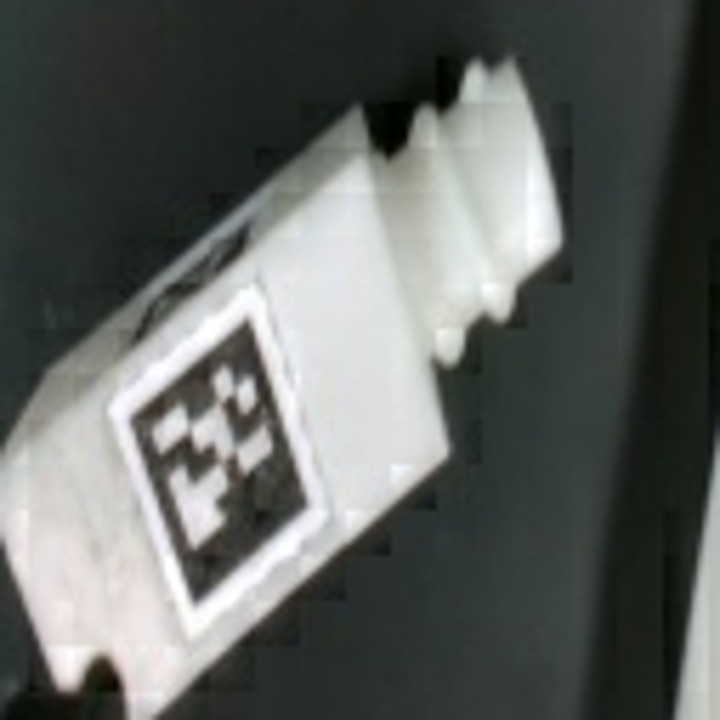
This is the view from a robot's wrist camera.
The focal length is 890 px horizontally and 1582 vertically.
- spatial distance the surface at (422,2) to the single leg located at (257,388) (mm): 50
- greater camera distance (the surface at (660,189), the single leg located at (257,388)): surface at (660,189)
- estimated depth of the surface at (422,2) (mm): 156
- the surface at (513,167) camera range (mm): 139
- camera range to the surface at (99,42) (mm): 156
